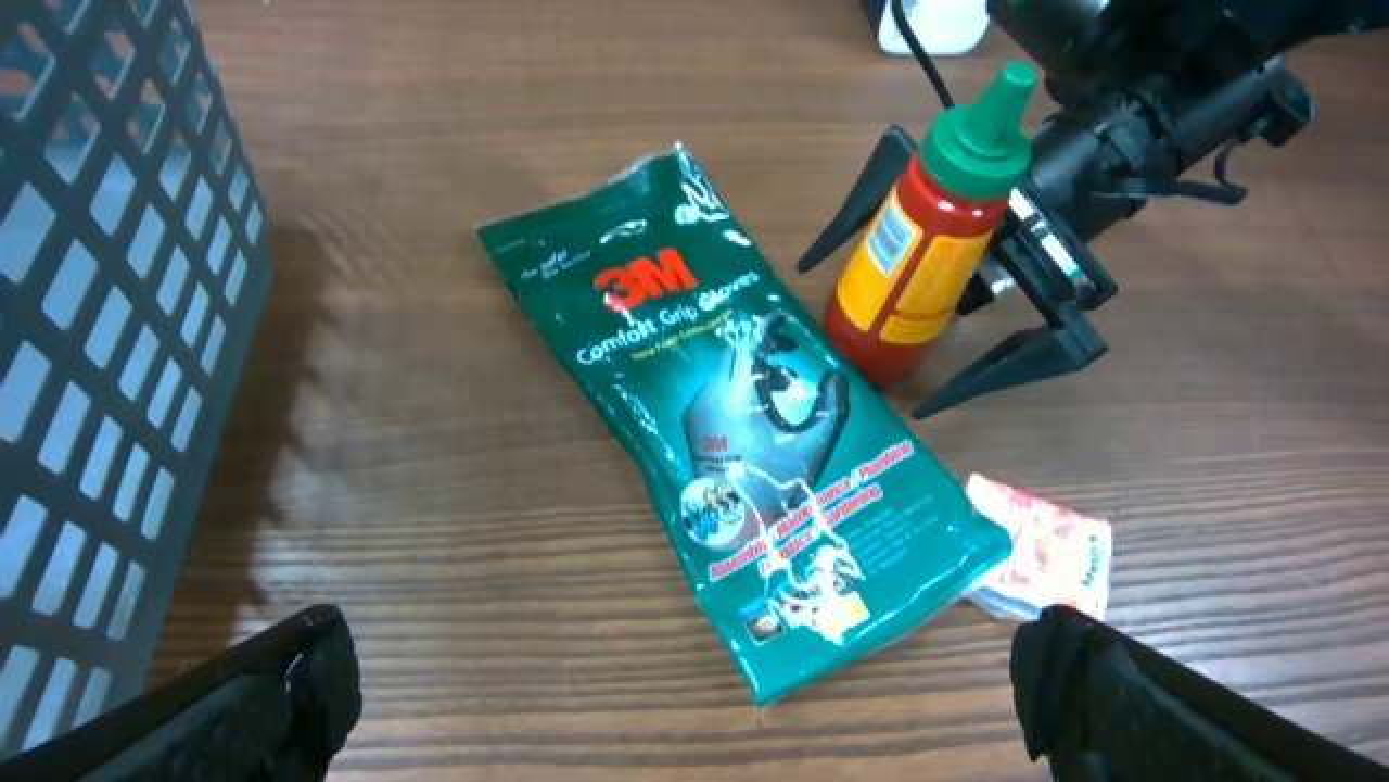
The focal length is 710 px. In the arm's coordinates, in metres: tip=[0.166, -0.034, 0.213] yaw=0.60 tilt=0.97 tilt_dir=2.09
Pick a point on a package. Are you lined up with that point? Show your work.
Package: pixel (832, 539)
Spot straight below the gripper: (628, 739)
Error right in the image ≈ 0.086 m
Error up in the image ≈ 0.081 m
Image right, in the arm's axes = (cos(yaw), sin(yaw)) = (cos(0.60), sin(0.60)) = (0.825, 0.565)
Image up, in the arm's axes = (-sin(yaw), cos(yaw)) = (-0.565, 0.825)
Move = error right * image right + error up * image up = 0.086 * (0.825, 0.565) + 0.081 * (-0.565, 0.825) = (0.025, 0.115) m
New position = tip + move = (0.166, -0.034) + (0.025, 0.115) = (0.191, 0.081) m
Length of the move = sqrt(0.025^2 + 0.115^2) = 0.118 m
Lined up (within 0.02 m)? 0.118 >= 0.02, so no
